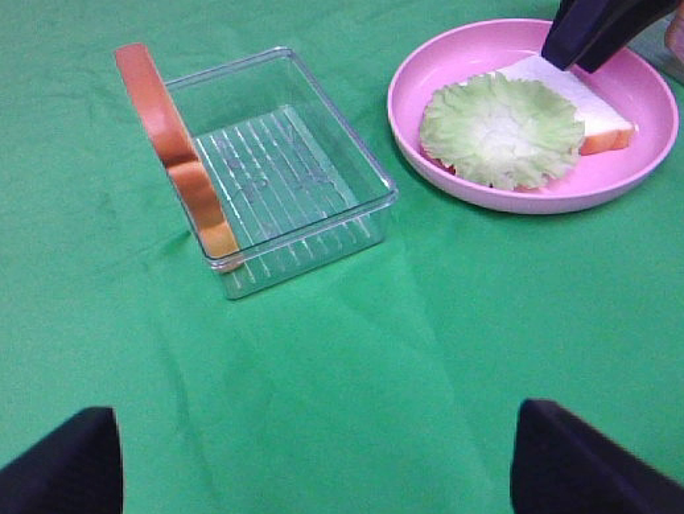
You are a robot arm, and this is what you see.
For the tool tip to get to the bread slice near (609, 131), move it 22 centimetres to the right, 0 centimetres up and 38 centimetres forward.
